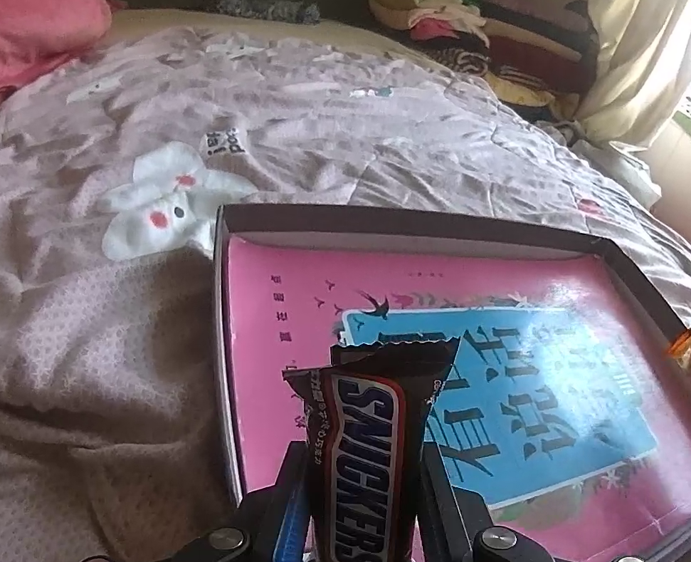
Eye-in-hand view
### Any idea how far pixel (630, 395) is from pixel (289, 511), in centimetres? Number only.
24

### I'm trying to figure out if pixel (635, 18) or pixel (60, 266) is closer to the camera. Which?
pixel (60, 266)

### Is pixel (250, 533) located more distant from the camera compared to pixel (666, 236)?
no

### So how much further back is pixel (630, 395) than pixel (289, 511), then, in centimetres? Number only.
14

